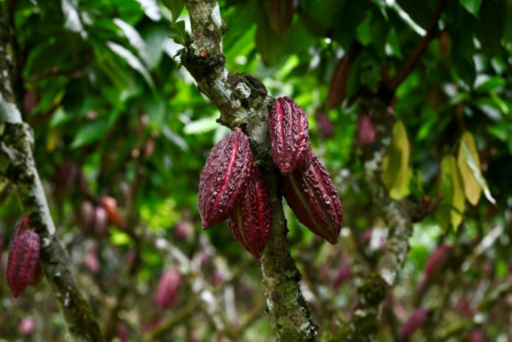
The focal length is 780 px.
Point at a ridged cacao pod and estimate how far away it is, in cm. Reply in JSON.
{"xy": [224, 178], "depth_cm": 134.8}
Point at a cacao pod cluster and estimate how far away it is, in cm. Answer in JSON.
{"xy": [251, 188], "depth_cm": 138.0}
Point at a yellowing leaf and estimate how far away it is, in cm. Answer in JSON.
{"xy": [398, 164], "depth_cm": 217.6}
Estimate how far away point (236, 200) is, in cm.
135.5
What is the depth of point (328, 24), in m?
2.072
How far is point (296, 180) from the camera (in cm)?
140.6
